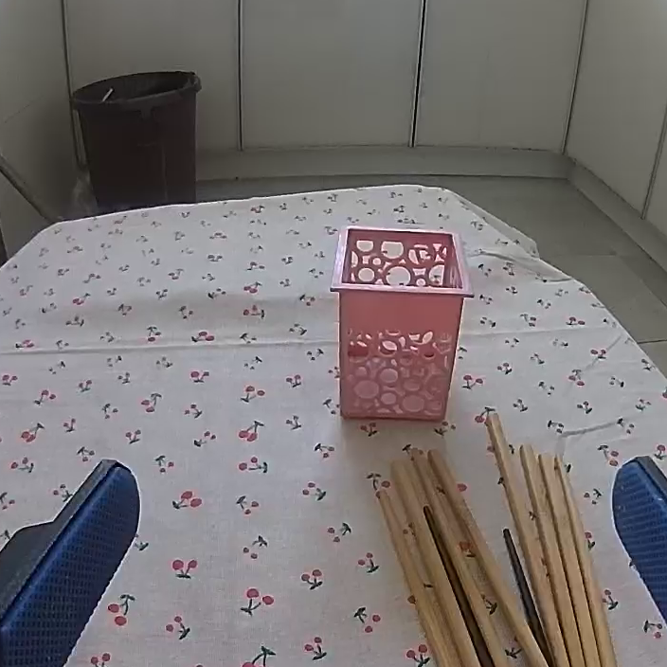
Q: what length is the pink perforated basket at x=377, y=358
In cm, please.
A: 12.1
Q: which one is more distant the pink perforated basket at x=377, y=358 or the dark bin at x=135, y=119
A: dark bin
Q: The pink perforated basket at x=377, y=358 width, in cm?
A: 6.8
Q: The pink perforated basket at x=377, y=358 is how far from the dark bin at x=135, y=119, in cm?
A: 81.3
